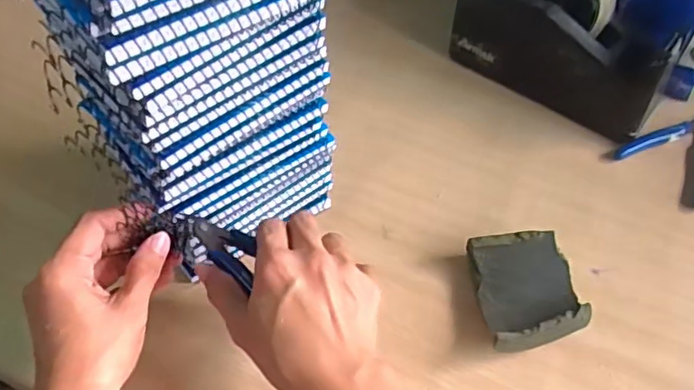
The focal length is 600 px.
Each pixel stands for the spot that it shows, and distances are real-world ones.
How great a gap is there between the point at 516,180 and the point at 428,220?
0.099 m

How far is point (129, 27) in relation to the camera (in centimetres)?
29.5

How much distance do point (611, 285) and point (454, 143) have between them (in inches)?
7.71

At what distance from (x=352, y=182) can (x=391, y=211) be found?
4.7cm

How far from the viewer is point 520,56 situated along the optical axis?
0.602m

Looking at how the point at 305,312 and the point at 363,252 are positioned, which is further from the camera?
the point at 363,252

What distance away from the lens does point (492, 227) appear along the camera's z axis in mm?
515

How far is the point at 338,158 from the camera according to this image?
0.562m

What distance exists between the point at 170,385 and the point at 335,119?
29.0 cm

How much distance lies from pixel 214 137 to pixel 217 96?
28 mm

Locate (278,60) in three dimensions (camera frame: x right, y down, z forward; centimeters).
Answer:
(-4.3, -8.4, 38.4)

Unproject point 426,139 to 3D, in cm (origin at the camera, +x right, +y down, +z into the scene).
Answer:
(7.8, -5.3, 58.4)

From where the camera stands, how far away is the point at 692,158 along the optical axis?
1.868 feet

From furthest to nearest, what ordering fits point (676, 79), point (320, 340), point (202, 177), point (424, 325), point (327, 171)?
point (676, 79) > point (327, 171) > point (424, 325) > point (202, 177) > point (320, 340)

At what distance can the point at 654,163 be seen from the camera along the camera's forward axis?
565 millimetres

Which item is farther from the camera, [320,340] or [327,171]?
[327,171]

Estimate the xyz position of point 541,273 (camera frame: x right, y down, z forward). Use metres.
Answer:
(0.152, 0.062, 0.456)

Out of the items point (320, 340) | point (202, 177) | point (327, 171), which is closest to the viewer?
point (320, 340)

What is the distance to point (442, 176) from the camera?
1.824 feet

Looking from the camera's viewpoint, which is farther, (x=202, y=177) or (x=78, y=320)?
(x=202, y=177)

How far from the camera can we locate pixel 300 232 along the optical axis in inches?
14.97

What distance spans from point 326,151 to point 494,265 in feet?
0.529

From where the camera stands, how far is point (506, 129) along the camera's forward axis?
595 millimetres
